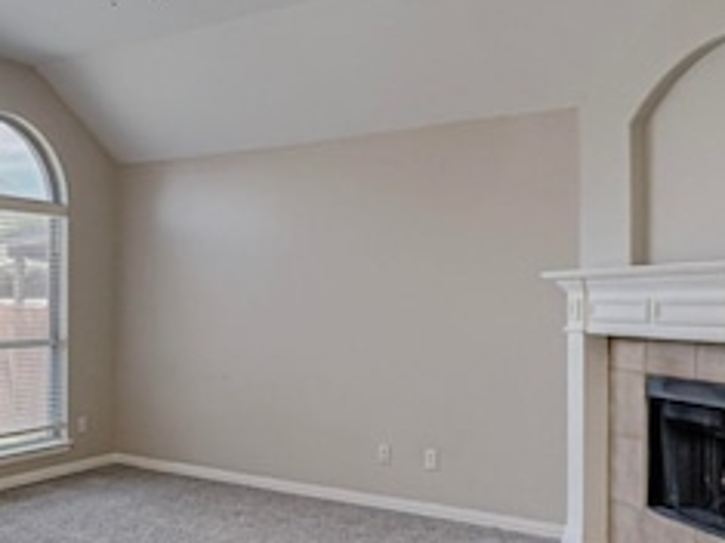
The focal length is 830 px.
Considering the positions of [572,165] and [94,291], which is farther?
[94,291]

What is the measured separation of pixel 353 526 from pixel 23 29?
3.61m

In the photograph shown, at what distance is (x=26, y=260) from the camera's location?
18.8 feet

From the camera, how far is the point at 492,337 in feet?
17.2

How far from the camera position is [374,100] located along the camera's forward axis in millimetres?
5379

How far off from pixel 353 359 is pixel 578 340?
1.49 m

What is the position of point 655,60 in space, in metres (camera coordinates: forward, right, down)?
(4.44, 1.29, -0.98)

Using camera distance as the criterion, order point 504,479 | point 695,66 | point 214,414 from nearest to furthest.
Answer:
point 695,66, point 504,479, point 214,414

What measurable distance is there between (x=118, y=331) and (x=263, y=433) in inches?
59.4

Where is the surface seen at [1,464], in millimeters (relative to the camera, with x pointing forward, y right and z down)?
(5292, -2470, 1332)

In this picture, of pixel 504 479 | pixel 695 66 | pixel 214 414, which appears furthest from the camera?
pixel 214 414

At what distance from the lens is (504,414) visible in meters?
5.19

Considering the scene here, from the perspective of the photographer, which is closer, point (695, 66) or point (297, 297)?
point (695, 66)

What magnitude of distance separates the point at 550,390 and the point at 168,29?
3078 millimetres

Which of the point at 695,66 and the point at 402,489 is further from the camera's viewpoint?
the point at 402,489

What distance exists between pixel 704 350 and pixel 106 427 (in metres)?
4.21

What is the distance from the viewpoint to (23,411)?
224 inches

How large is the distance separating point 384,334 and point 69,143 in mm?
2718

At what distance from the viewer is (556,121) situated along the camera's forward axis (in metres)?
5.10

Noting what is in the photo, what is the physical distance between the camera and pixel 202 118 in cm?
580

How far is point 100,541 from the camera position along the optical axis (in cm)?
432

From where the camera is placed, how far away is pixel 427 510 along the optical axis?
17.6 feet

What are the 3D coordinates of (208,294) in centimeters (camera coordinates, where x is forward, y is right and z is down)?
(615, -118, 17)
